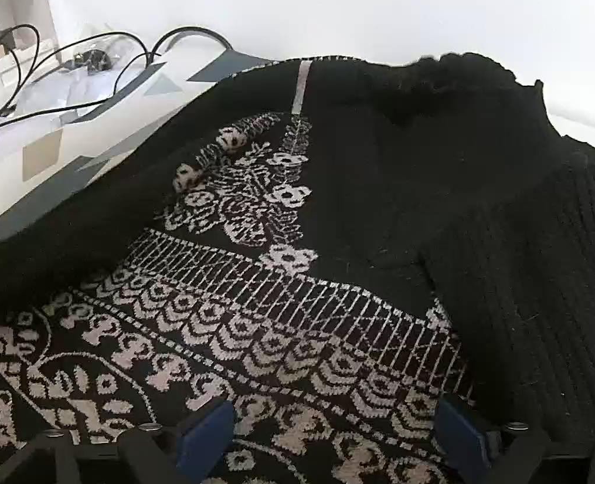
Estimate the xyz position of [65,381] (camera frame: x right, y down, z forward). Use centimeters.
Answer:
(-10.3, 5.7, 16.6)

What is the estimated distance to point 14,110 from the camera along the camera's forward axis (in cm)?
48.2

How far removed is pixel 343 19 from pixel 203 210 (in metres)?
0.277

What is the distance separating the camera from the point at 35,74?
0.542 m

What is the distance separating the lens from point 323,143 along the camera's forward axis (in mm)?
286

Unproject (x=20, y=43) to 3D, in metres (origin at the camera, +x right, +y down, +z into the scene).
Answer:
(-0.438, -0.326, 0.540)

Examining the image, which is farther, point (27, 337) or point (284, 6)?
point (284, 6)

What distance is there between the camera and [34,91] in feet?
1.674

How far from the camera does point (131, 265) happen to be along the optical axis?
0.722 ft

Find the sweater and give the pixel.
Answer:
(261, 304)

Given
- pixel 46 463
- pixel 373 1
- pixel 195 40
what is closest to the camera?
pixel 46 463

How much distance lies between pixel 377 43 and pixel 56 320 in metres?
0.376

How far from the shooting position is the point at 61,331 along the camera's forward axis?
0.618ft

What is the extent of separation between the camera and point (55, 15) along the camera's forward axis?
0.567m

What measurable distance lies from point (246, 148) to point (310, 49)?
0.206 meters

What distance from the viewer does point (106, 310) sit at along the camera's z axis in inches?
7.75

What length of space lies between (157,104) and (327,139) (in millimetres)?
188

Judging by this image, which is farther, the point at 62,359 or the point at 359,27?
the point at 359,27
